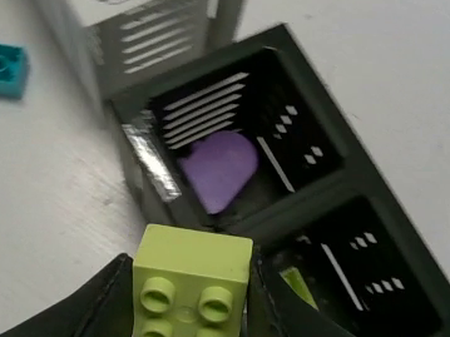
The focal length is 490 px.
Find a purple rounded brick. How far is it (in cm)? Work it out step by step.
Position in the image: (219, 169)
Endpoints: (206, 138), (238, 194)
Size in pixels = √((238 - 206)² + (194 - 138)²) = 64 px
Physical size ≈ 4.2 cm
Depth = focal length × physical size / size in pixels = 490 × 4.2 / 64 = 32.2 cm
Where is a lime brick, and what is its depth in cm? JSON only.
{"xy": [193, 295], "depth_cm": 13.9}
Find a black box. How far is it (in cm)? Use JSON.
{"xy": [362, 173], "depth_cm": 24.7}
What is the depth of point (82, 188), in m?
0.363
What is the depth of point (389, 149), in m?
0.399
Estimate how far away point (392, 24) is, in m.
0.430
